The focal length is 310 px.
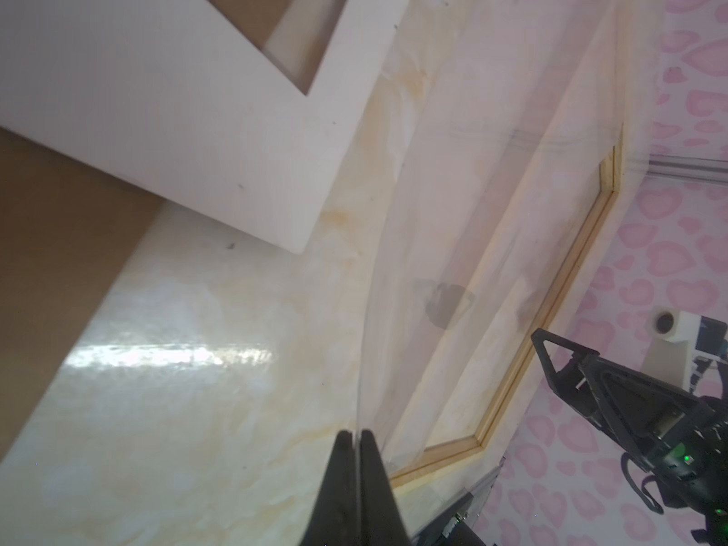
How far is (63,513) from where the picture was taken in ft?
0.349

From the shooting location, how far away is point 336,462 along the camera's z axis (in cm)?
7.8

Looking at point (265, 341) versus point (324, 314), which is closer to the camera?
point (265, 341)

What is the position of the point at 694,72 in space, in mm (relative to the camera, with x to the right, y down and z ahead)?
(492, -280, 477)

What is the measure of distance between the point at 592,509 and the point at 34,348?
956 mm

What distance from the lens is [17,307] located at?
0.259 ft

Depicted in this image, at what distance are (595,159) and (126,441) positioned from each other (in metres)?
0.514

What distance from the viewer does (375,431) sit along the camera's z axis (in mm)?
245

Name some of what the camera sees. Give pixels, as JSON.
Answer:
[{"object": "thin clear sheet", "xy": [437, 264]}]

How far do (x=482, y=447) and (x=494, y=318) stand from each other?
0.795ft

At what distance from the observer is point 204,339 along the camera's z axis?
12.1cm

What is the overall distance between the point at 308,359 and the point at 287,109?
115 mm

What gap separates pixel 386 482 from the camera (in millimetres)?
71

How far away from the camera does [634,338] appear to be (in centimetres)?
68.9

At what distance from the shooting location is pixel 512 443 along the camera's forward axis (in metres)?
0.791

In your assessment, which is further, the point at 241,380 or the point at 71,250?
the point at 241,380

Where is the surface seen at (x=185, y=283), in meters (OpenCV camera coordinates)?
(-0.064, 0.003, 0.108)
